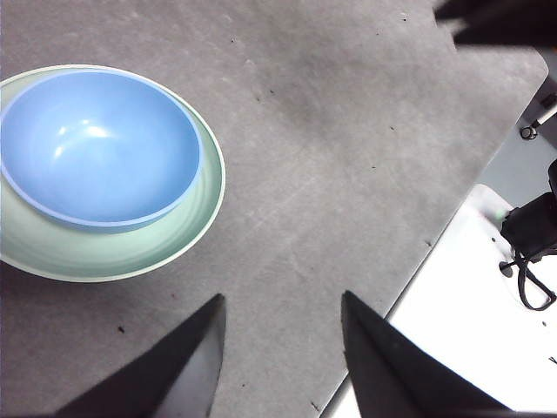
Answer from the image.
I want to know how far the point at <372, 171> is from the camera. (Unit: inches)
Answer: 18.1 in
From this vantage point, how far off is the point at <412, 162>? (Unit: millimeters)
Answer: 495 mm
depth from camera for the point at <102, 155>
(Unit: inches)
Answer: 12.6 in
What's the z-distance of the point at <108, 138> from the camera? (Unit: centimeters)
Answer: 32.6 cm
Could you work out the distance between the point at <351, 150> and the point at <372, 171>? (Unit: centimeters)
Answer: 3.5 cm
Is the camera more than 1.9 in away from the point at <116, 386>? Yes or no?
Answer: yes
